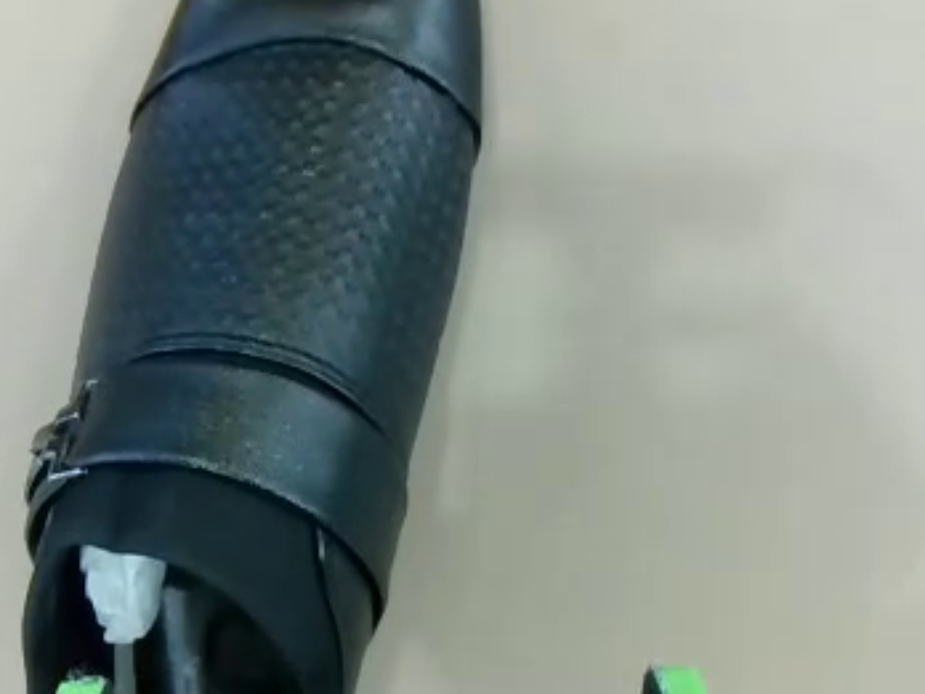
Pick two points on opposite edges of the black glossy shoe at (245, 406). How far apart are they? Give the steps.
Physical size: about 7.0 cm
Endpoints: (79, 371), (412, 442)
Size in pixels = sqrt((412 - 79)^2 + (442 - 371)^2) = 340 px
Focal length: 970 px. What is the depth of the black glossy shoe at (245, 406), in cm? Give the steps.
Distance from the camera = focal length * physical size / size in pixels = 970 * 7.0 / 340 = 20.0 cm
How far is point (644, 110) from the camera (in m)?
0.233
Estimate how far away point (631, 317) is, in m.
0.242
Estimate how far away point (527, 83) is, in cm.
23.5
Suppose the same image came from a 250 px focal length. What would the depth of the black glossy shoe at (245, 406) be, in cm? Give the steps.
Distance from the camera = focal length * physical size / size in pixels = 250 * 7.0 / 340 = 5.1 cm
